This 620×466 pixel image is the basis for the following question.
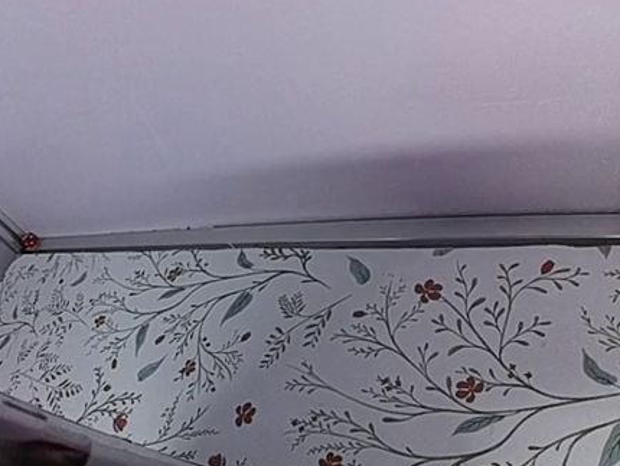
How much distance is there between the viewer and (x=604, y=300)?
25.4cm

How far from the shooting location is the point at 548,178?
0.304m

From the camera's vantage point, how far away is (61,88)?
15.25 inches

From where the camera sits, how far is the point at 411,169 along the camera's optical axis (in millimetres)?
341

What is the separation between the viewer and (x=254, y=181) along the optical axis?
0.409m

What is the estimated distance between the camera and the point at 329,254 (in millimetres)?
374

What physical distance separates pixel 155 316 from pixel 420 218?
0.239 metres

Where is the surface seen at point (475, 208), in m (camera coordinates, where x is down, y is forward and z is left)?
(-0.019, 0.348, -0.121)

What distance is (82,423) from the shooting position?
36.5 cm

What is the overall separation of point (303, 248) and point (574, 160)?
21.4cm

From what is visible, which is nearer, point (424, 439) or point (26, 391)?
point (424, 439)

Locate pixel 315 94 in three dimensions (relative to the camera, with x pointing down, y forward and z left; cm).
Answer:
(-9.2, 31.9, -0.4)

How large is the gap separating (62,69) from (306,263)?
263 millimetres

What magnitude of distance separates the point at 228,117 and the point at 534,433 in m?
0.294

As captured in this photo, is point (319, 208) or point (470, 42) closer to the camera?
point (470, 42)

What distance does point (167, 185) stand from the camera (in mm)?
452

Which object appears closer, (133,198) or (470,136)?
(470,136)

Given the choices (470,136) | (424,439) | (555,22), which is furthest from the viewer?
(470,136)

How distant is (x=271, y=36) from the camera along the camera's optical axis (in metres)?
0.291

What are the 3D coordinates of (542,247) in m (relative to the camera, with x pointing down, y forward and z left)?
(0.008, 0.297, -0.152)

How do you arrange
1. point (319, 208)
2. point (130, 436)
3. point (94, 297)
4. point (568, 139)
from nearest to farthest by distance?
point (568, 139)
point (130, 436)
point (319, 208)
point (94, 297)

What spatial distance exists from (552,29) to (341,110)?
0.483ft

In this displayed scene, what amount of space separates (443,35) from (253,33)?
0.117 metres
